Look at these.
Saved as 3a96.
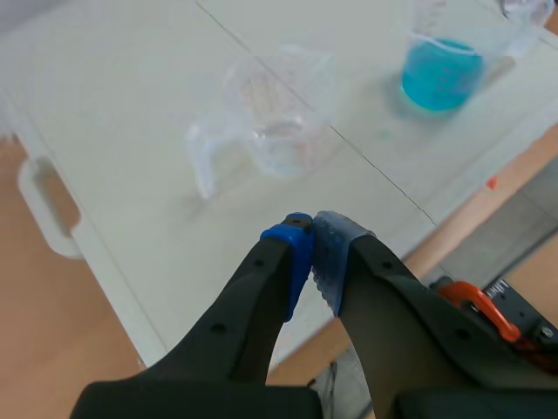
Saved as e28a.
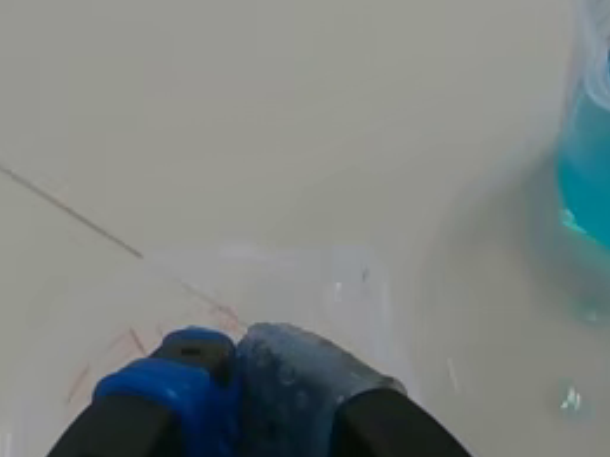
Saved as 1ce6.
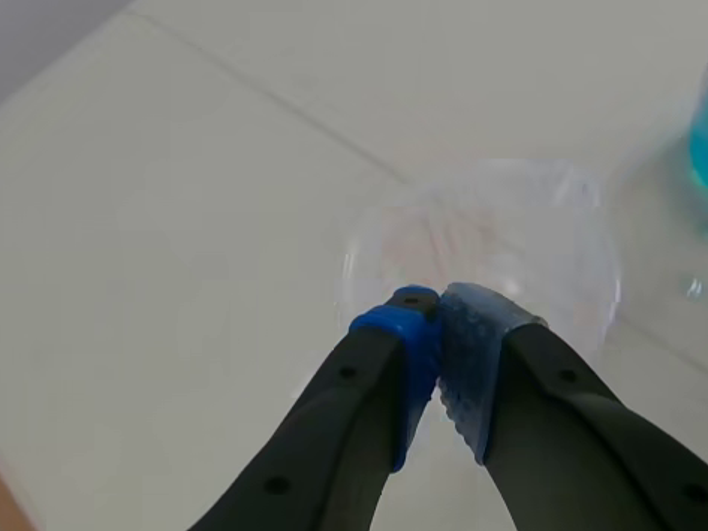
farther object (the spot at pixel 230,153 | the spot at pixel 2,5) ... The spot at pixel 2,5
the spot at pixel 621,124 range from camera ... 0.32 m
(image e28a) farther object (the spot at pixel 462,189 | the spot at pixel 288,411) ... The spot at pixel 462,189
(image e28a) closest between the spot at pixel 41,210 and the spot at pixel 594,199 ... The spot at pixel 594,199
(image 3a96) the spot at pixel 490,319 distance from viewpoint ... 0.46 m
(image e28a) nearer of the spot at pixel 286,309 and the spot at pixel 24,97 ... The spot at pixel 286,309
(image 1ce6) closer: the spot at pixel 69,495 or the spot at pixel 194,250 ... The spot at pixel 69,495
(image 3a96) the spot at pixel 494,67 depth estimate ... 0.37 m
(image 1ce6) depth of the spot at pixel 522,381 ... 0.09 m
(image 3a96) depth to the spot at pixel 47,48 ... 0.44 m
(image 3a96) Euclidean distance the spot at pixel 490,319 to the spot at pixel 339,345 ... 0.21 m
